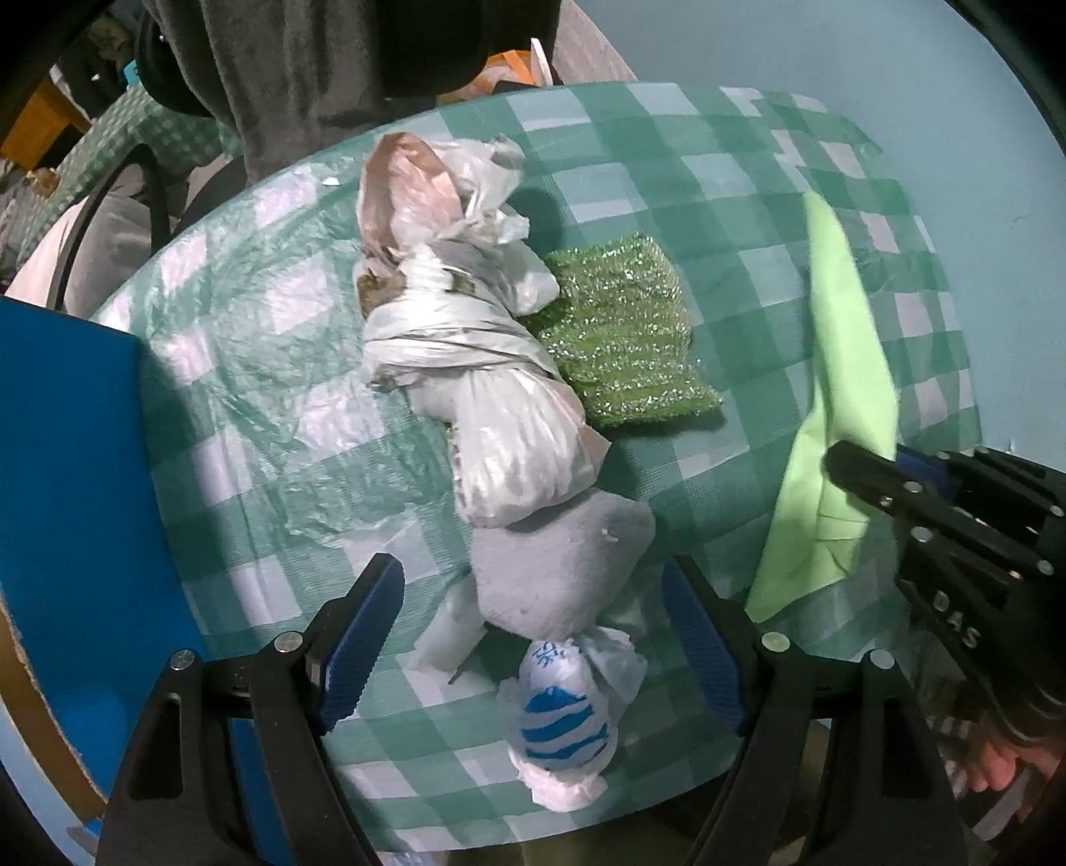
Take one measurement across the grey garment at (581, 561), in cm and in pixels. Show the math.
Physical size ≈ 5.9 cm
Edges: (478, 598), (652, 537)
Apparent size = √((652 - 478)² + (598 - 537)²) = 184 px
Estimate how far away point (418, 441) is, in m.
0.155
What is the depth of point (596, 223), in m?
0.159
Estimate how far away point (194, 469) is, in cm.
14.8
